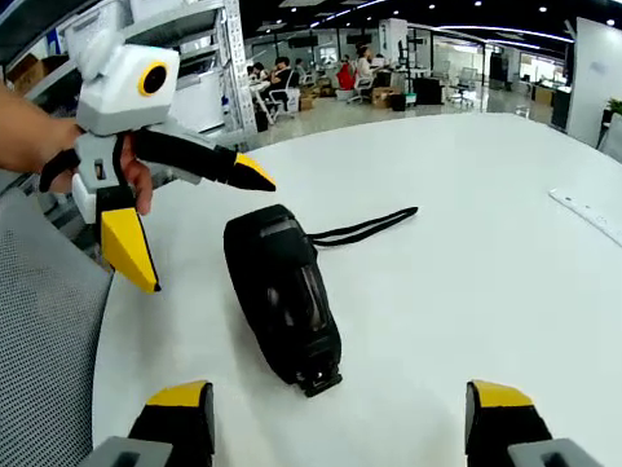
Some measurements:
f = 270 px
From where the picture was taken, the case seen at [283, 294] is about 0.120m away.
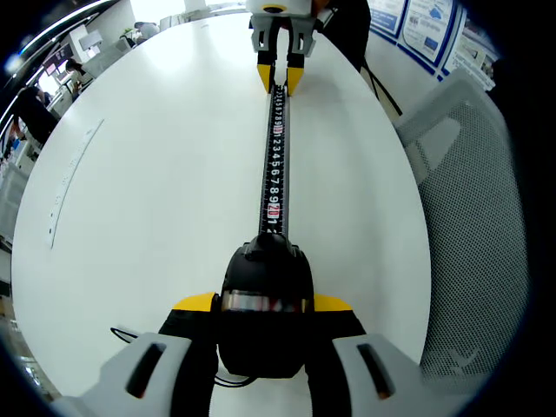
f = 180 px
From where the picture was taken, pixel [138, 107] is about 0.240m away.
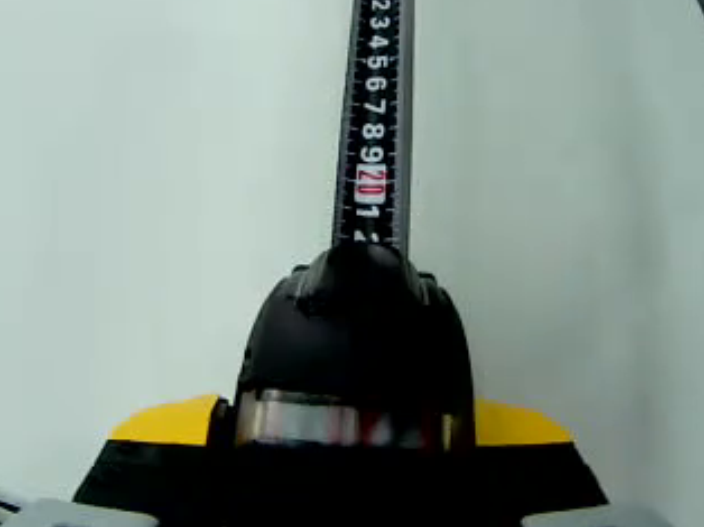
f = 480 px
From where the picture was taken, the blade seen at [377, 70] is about 0.166m away.
